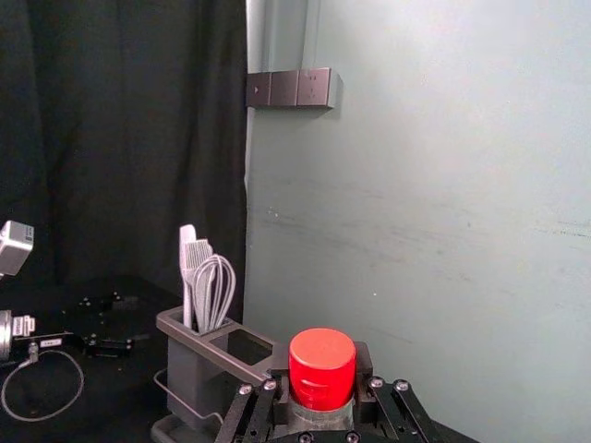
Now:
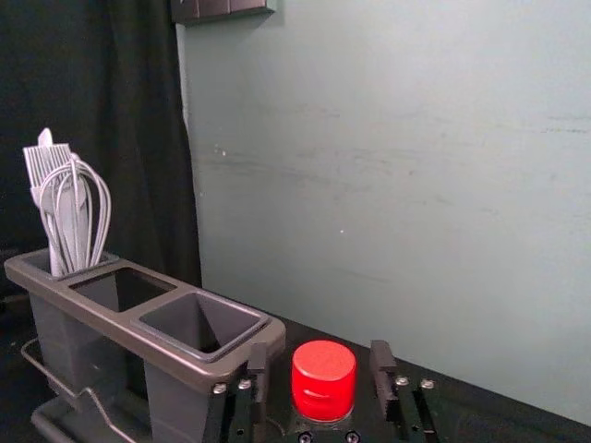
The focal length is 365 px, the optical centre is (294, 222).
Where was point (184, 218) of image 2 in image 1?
[234, 266]
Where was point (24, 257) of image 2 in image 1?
[169, 314]
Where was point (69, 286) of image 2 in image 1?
[209, 341]
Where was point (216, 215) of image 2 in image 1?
[263, 266]
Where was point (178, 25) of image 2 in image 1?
[250, 108]
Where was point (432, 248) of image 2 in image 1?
[455, 319]
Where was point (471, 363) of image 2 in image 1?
[486, 427]
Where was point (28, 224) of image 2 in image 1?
[110, 263]
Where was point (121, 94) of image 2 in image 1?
[197, 160]
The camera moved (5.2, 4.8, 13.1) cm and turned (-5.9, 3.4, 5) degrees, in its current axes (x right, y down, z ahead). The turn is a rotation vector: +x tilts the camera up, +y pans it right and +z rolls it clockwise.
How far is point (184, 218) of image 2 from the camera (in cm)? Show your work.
In image 1: (234, 266)
Lens distortion: small
With the camera's turn undone = (234, 266) rotated by (5.9, -3.4, -5) degrees = (215, 235)
Parallax in x = 215 - 184 = 31 px
Pixels from centre = 215 - 294 = -79 px
Depth = (focal length × move right - pixels from centre × move ahead) / parallax = (365 × 5.2 - (-79) × 13.1) / 31 = (1898 - (-1034.9)) / 31 = 2932.9 / 31 = 94.6 cm
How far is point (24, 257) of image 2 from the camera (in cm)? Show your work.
In image 1: (169, 314)
Lens distortion: small
With the camera's turn undone = (169, 314) rotated by (5.9, -3.4, -5) degrees = (154, 288)
Parallax in x = 154 - 24 = 130 px
Pixels from centre = 154 - 294 = -140 px
Depth = (focal length × move right - pixels from centre × move ahead) / parallax = (365 × 5.2 - (-140) × 13.1) / 130 = (1898 - (-1834)) / 130 = 3732 / 130 = 28.7 cm
